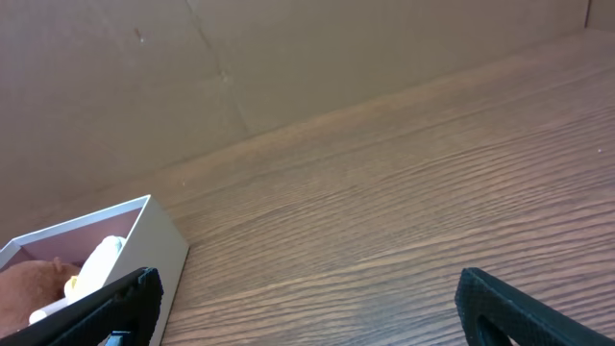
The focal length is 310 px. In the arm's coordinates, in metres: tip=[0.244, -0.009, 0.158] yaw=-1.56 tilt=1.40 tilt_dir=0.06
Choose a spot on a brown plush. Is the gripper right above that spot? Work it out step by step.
Brown plush: pixel (33, 282)
Going straight down, the gripper lands: below the image
Gap right in the image ≈ -0.335 m
Gap up in the image ≈ 0.145 m
Image right, in the arm's axes = (cos(yaw), sin(yaw)) = (cos(-1.56), sin(-1.56)) = (0.011, -1.000)
Image up, in the arm's axes = (-sin(yaw), cos(yaw)) = (1.000, 0.011)
Move = gap right × image right + gap up × image up = -0.335 × (0.011, -1.000) + 0.145 × (1.000, 0.011) = (0.141, 0.337) m
Goal = tip + move = (0.244, -0.009) + (0.141, 0.337) = (0.385, 0.328) m
Distance to move = √(0.141² + 0.337²) = 0.365 m
Lined up (within 0.02 m)? 0.365 ≥ 0.02, so no
